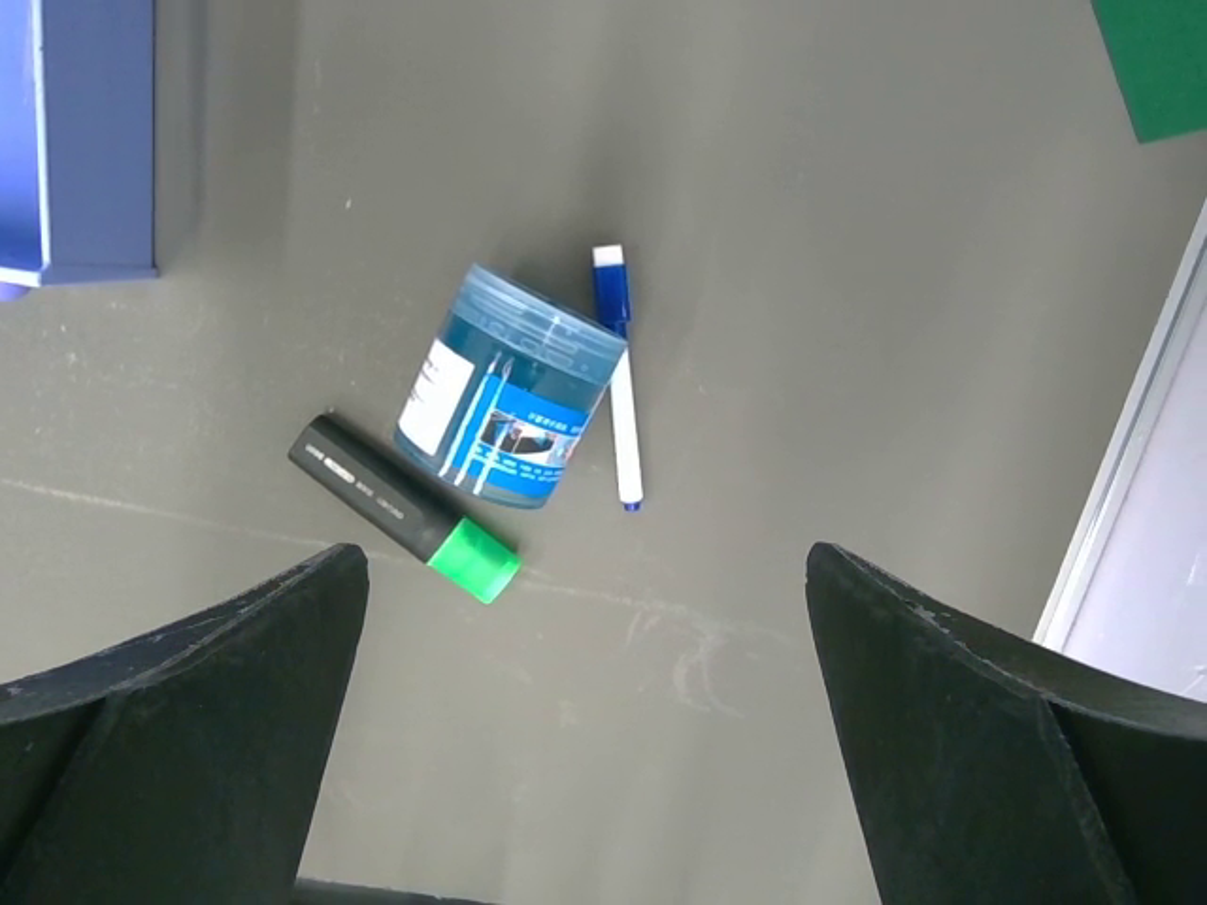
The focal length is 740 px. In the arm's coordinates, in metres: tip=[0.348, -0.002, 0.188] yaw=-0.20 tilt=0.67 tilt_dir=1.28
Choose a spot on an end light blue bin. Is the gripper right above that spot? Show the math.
End light blue bin: at (78, 57)
Going straight down, the gripper lands at: (565, 445)
Gap right in the image ≈ -0.150 m
Gap up in the image ≈ 0.123 m
Image right, in the arm's axes = (cos(yaw), sin(yaw)) = (cos(-0.20), sin(-0.20)) = (0.980, -0.199)
Image up, in the arm's axes = (-sin(yaw), cos(yaw)) = (0.199, 0.980)
Move = gap right × image right + gap up × image up = -0.150 × (0.980, -0.199) + 0.123 × (0.199, 0.980) = (-0.123, 0.150) m
Goal = tip + move = (0.348, -0.002) + (-0.123, 0.150) = (0.225, 0.148) m
Length of the move = √((-0.123)² + 0.150²) = 0.194 m
Lined up (within 0.02 m)? 0.194 ≥ 0.02, so no
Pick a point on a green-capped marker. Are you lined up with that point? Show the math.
Green-capped marker: at (363, 476)
Going straight down, the gripper lands at: (565, 445)
Gap right in the image ≈ -0.083 m
Gap up in the image ≈ -0.021 m
Image right, in the arm's axes = (cos(yaw), sin(yaw)) = (cos(-0.20), sin(-0.20)) = (0.980, -0.199)
Image up, in the arm's axes = (-sin(yaw), cos(yaw)) = (0.199, 0.980)
Move = gap right × image right + gap up × image up = -0.083 × (0.980, -0.199) + (-0.021) × (0.199, 0.980) = (-0.086, -0.004) m
Goal = tip + move = (0.348, -0.002) + (-0.086, -0.004) = (0.262, -0.006) m
Length of the move = √((-0.086)² + (-0.004)²) = 0.086 m
Lined up (within 0.02 m)? 0.086 ≥ 0.02, so no
